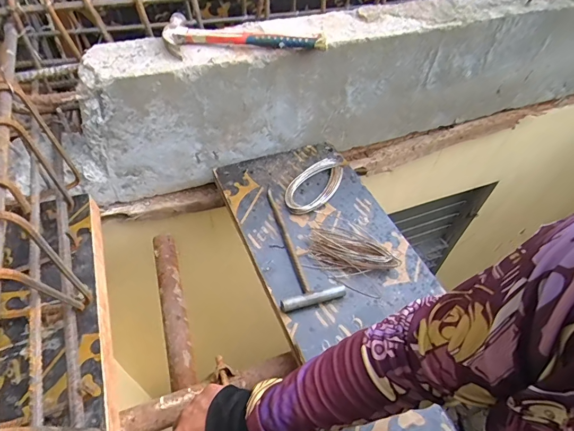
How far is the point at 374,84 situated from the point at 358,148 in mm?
192

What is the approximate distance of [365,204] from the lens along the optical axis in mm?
822

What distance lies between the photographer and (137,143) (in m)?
0.762

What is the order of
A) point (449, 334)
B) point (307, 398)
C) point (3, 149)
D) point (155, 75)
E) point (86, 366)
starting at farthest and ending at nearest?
1. point (155, 75)
2. point (86, 366)
3. point (3, 149)
4. point (307, 398)
5. point (449, 334)

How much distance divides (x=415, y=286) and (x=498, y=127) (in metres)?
0.773

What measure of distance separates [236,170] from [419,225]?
108.0 cm

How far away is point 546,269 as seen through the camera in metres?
0.212

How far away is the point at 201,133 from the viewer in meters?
0.809

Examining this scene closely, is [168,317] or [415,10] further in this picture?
[415,10]

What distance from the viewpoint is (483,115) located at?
115.1cm

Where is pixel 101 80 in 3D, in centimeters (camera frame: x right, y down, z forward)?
(-33.0, -24.0, 66.8)

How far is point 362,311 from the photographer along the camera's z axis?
0.647 m

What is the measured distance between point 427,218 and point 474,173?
29.5 centimetres

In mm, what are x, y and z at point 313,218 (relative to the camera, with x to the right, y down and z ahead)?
(55, 6, 769)

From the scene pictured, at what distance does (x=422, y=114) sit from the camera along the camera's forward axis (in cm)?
104.8

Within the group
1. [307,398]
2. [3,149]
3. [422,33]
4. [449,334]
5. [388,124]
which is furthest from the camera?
[388,124]

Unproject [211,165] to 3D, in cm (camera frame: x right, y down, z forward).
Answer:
(-17.5, -11.7, 87.6)

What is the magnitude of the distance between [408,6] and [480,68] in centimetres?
27.2

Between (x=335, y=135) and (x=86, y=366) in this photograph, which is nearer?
(x=86, y=366)

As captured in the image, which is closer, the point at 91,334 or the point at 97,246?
the point at 91,334

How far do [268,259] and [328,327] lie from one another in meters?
0.170

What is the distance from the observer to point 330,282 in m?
0.689

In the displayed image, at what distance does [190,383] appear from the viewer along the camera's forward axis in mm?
661
